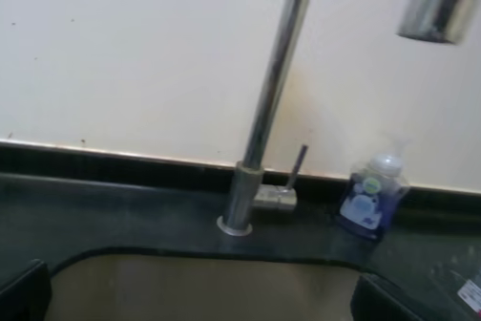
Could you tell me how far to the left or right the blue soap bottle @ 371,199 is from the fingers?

Best guess: 9.1 inches to the right.

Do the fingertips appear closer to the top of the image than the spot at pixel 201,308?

Yes.

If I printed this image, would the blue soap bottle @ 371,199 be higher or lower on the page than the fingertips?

In the image, the blue soap bottle @ 371,199 appears higher than the fingertips.

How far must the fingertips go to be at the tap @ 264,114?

The fingertips are 12.0 inches from the tap @ 264,114.

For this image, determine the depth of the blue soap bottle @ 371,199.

It's about 18.1 inches away.

